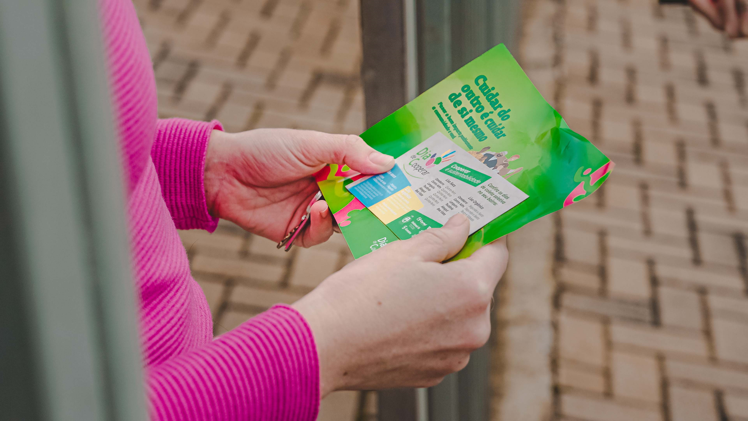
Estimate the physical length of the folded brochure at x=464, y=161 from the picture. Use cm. roughly 20.9cm
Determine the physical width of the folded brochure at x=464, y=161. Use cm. roughly 13.7cm
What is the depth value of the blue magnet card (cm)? roughly 75.6cm
